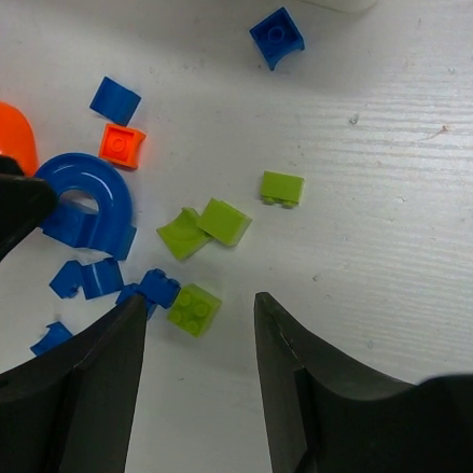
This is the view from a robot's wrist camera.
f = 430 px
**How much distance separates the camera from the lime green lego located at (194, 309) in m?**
Somewhere near 0.175 metres.

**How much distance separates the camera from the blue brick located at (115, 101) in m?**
Somewhere near 0.186 metres.

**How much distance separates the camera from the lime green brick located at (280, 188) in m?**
Somewhere near 0.168 metres.

